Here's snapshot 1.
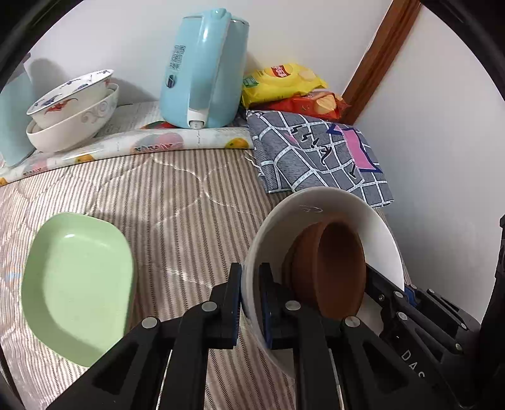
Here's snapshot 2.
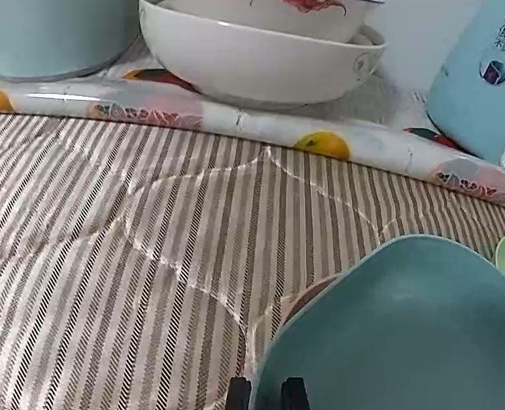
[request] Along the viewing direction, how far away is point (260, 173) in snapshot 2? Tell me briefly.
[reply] Close to 26 centimeters.
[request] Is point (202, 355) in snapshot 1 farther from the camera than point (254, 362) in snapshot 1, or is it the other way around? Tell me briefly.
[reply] Point (254, 362) in snapshot 1, it's more distant.
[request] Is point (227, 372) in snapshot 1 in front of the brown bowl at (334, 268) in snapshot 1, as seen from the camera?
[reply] nope
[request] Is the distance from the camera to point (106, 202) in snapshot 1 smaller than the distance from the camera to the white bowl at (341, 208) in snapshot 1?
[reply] nope
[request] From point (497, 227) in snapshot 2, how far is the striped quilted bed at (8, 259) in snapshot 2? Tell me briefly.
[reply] Estimated: 34 centimeters.
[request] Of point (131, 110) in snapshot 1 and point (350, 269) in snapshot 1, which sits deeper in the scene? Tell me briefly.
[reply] I'd go with point (131, 110) in snapshot 1.
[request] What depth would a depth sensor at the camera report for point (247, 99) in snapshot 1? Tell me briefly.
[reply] Close to 32 centimeters.
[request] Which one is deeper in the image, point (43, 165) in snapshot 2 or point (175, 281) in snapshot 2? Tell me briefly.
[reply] Point (43, 165) in snapshot 2, by depth.
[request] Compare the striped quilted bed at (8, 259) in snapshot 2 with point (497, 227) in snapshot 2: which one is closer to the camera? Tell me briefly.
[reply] The striped quilted bed at (8, 259) in snapshot 2, I think.
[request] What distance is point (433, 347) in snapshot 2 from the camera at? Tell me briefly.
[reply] Point (433, 347) in snapshot 2 sits about 14 centimeters away.
